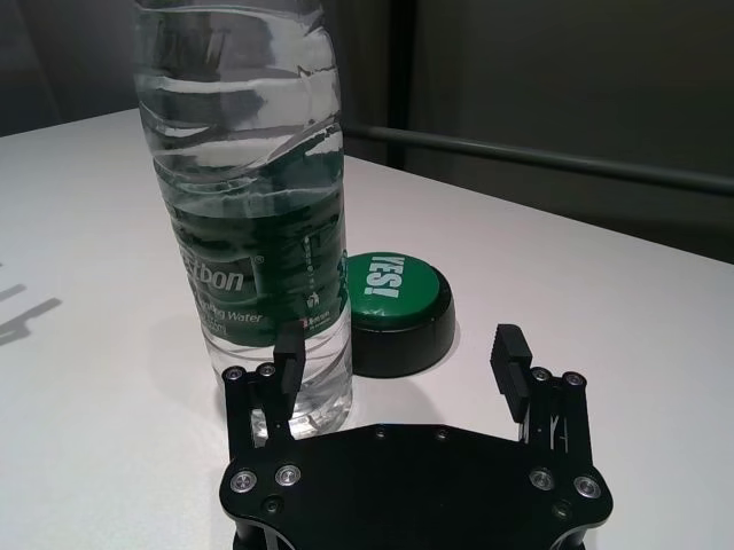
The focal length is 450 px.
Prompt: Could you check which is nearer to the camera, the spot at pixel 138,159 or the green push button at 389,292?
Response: The green push button at 389,292

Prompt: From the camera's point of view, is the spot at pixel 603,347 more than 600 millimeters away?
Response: No

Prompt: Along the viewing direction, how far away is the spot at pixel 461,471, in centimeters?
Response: About 10.3 centimeters

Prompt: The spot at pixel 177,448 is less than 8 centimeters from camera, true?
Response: No

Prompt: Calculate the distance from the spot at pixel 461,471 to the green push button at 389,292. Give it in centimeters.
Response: About 15.2 centimeters

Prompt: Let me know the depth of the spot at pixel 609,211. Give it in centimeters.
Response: About 80.9 centimeters

